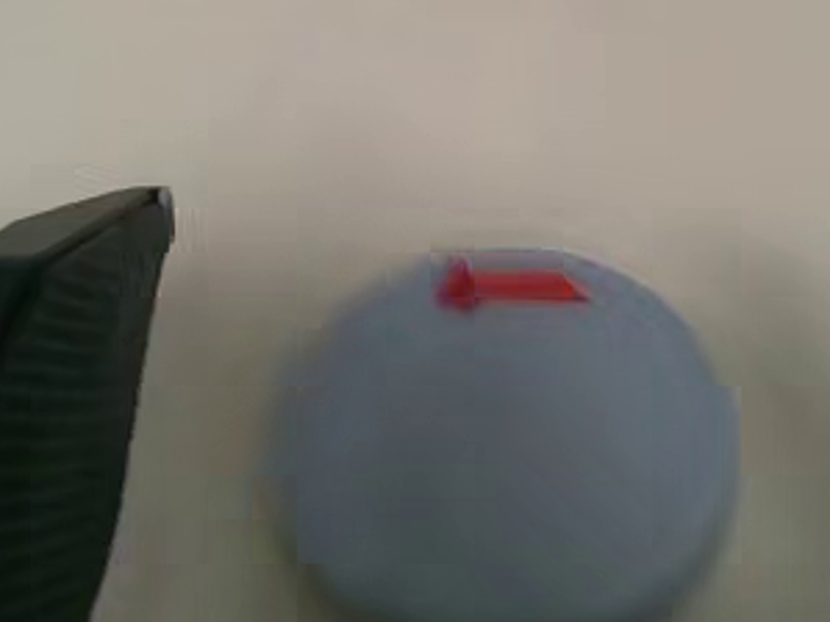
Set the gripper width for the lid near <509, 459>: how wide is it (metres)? Somewhere near 0.05m.
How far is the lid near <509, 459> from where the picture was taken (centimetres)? Its depth is about 11cm.
